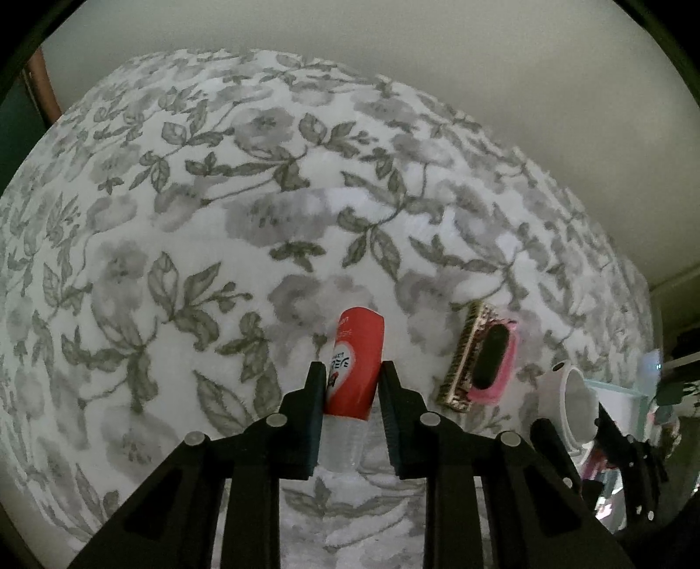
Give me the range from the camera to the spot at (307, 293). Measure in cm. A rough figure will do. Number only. 17
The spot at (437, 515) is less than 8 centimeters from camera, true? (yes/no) Yes.
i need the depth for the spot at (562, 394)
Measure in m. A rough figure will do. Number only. 0.12
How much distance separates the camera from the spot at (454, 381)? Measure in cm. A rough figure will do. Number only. 16
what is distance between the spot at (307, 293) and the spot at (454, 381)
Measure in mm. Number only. 112
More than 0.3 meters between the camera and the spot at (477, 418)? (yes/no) No.
